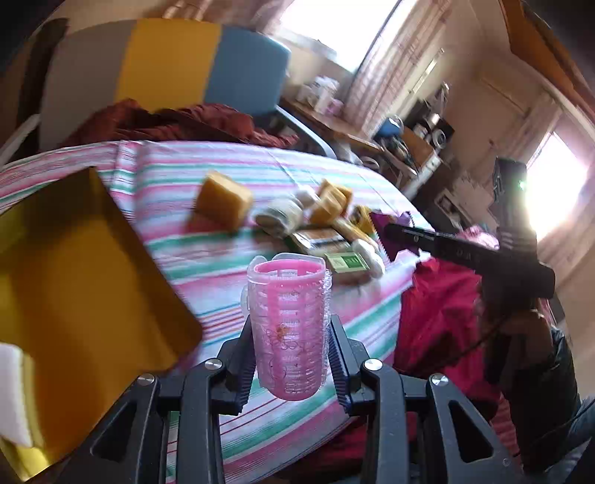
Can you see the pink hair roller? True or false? true
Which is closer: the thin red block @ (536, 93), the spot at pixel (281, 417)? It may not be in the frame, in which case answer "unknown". unknown
